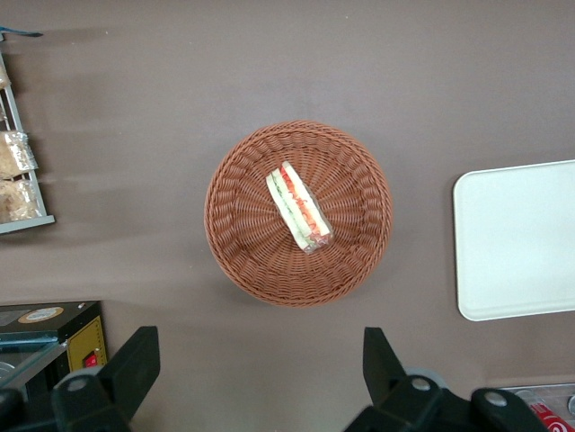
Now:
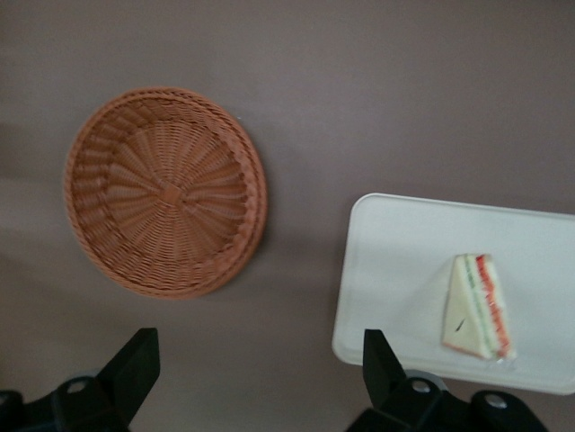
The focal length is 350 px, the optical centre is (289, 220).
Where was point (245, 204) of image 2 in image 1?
[363, 207]
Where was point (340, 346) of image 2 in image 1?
[464, 309]
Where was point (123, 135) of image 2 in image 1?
[243, 172]
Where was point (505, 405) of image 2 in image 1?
on the gripper
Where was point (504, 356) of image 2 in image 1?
out of view
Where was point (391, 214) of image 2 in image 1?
[485, 186]
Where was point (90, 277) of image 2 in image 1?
[229, 306]
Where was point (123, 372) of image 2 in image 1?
on the gripper
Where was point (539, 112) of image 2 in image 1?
out of view
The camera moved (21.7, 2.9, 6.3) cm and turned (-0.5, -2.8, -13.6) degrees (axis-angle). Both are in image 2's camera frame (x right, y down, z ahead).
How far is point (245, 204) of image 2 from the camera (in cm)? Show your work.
Match in image 1: (363, 207)
Lens distortion: small
Corrected for the turn = (363, 207) rotated by (0.5, 2.8, 13.6) degrees = (382, 224)
Disparity in x = 382 - 245 = 137 px
Pixels from centre = 382 - 289 = 93 px
Depth = (focal length * move right - pixels from centre * move ahead) / disparity = (350 * 21.7 - 93 * 6.3) / 137 = (7595 - 585.9) / 137 = 7009.1 / 137 = 51.2 cm
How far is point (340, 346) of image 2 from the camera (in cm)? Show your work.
Match in image 1: (464, 309)
Lens distortion: small
Corrected for the turn = (464, 309) rotated by (0.5, 2.8, 13.6) degrees = (459, 349)
Disparity in x = 459 - 340 = 119 px
Pixels from centre = 459 - 289 = 170 px
Depth = (focal length * move right - pixels from centre * move ahead) / disparity = (350 * 21.7 - 170 * 6.3) / 119 = (7595 - 1071) / 119 = 6524 / 119 = 54.8 cm
